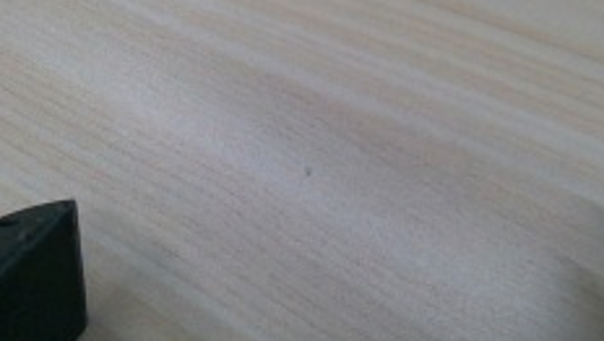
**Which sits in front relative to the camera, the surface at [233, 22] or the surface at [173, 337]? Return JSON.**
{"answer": "surface at [173, 337]"}

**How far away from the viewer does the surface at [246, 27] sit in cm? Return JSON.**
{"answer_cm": 12.9}

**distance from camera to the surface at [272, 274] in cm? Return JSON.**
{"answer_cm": 10.4}

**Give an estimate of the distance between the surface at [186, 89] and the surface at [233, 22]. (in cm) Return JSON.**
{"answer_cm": 2.1}

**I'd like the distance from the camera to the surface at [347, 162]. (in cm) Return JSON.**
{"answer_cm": 11.5}

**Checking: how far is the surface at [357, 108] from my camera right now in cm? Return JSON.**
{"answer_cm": 12.0}

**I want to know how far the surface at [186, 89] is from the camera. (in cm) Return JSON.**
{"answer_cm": 12.2}

